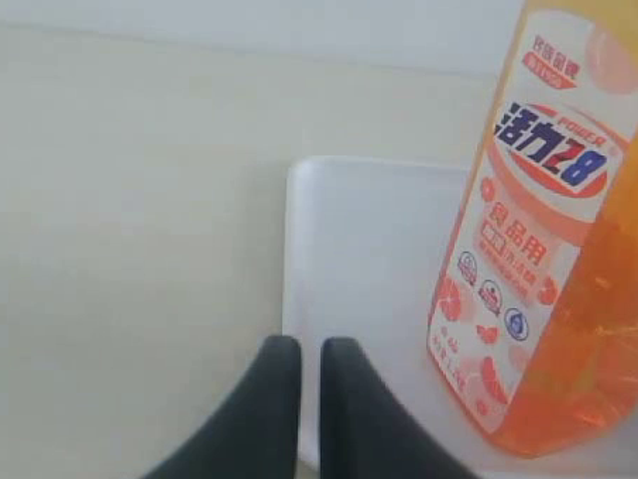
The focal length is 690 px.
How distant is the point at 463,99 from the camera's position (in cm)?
62.1

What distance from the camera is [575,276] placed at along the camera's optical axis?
258 mm

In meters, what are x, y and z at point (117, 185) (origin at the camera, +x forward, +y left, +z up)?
(0.453, 0.131, 0.035)

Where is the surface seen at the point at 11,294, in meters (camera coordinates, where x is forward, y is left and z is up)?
(0.365, 0.160, -0.029)

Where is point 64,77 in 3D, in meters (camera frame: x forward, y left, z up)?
(0.570, 0.208, 0.133)

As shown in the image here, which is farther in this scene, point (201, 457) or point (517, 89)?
point (517, 89)

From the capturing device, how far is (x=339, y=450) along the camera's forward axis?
8.3 cm

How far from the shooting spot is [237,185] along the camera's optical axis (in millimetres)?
469

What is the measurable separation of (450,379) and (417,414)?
26 mm

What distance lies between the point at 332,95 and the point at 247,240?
0.735 ft

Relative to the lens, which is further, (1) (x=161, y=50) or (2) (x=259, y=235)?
(1) (x=161, y=50)

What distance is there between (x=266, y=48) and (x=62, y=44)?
181 millimetres

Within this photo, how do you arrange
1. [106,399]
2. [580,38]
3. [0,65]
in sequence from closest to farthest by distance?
[580,38], [106,399], [0,65]

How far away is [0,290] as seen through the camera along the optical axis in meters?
0.37

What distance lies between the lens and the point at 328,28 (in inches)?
25.03

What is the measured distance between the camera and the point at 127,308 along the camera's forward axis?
1.200 ft

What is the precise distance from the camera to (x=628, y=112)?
22.3cm

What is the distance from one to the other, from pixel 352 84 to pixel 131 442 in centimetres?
40.8

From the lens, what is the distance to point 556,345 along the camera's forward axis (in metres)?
0.28

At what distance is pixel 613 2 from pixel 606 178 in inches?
2.27

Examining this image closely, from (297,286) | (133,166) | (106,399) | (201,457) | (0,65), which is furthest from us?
(0,65)

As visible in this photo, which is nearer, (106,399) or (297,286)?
(106,399)

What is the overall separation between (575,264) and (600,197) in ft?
0.09
